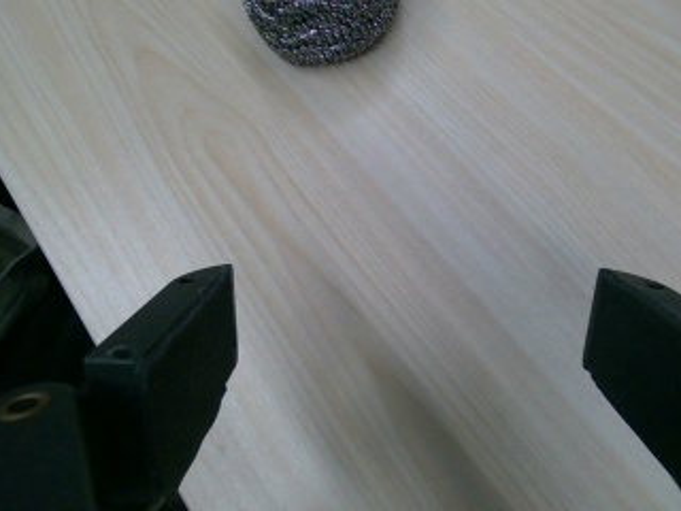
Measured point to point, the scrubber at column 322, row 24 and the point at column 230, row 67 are 4 cm apart.
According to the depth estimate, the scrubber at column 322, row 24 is 16 cm from the camera.
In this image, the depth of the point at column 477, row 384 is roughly 14 cm.
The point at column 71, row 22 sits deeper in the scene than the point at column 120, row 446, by 13 cm.
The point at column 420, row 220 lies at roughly 15 cm from the camera.
